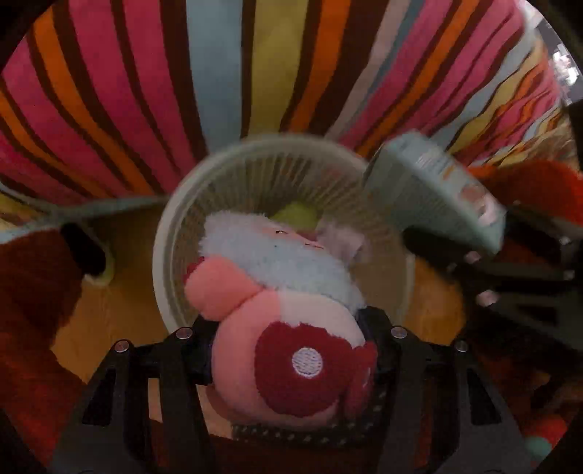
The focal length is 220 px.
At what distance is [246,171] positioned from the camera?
0.22m

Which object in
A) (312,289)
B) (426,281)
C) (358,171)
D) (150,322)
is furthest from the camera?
(426,281)

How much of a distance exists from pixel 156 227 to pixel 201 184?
0.26 metres

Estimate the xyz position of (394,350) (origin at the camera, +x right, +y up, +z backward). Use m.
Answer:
(0.039, -0.043, -0.070)

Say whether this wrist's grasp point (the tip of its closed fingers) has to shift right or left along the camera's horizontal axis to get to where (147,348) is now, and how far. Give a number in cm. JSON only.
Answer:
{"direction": "left", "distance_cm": 5.9}

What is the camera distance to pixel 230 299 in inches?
2.81

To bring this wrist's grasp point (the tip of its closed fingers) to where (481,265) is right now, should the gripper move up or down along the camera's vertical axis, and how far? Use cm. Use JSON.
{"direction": "up", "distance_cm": 2.3}

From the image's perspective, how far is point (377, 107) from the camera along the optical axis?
0.16 meters

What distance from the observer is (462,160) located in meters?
0.31

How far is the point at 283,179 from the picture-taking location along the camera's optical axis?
257 millimetres

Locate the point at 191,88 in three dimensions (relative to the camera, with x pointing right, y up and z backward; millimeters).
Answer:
(-61, 92, -107)

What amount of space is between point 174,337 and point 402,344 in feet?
0.29

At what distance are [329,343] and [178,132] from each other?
0.17 meters

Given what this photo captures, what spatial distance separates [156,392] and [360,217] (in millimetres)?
507

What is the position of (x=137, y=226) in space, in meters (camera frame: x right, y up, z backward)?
(-0.297, 0.020, -0.359)

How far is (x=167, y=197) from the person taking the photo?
0.24 m

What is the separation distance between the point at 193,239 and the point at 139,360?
157mm

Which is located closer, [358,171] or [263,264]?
[263,264]

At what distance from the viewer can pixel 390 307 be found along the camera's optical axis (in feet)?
0.69

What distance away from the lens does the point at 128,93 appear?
90mm

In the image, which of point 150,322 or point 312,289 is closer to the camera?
point 312,289

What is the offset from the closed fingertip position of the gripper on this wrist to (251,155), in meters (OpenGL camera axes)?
(-0.036, 0.110, -0.064)

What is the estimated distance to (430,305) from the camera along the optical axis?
18.51 inches

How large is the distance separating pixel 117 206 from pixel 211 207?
15.2 cm

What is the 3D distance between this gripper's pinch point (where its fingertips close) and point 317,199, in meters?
0.18

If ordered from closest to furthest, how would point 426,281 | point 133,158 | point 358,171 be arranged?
point 133,158, point 358,171, point 426,281

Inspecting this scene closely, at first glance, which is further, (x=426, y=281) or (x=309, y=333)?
(x=426, y=281)
